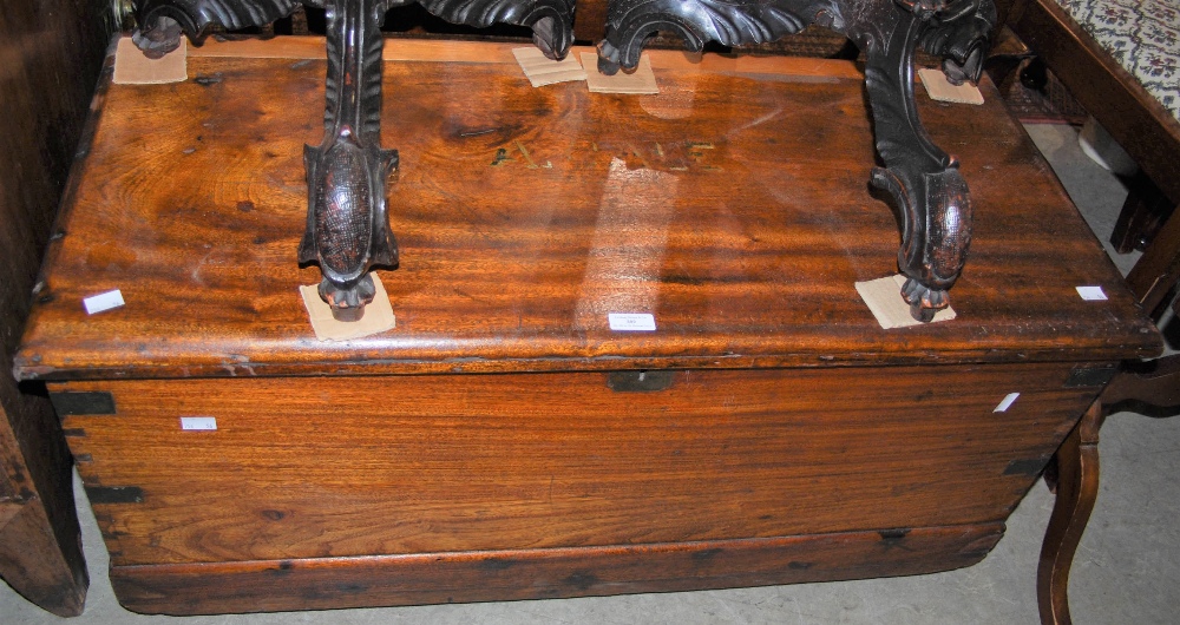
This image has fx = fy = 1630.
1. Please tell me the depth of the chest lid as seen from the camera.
approx. 5.1 ft
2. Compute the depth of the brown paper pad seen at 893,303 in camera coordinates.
approx. 5.0 ft
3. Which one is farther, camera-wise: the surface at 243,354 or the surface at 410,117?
the surface at 410,117
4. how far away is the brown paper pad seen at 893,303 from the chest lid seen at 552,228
approx. 1.1 ft
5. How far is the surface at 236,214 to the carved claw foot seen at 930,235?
approx. 2.1 ft
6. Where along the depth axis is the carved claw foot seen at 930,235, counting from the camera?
approx. 4.9 ft
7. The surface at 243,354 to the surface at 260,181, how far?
approx. 0.7 ft
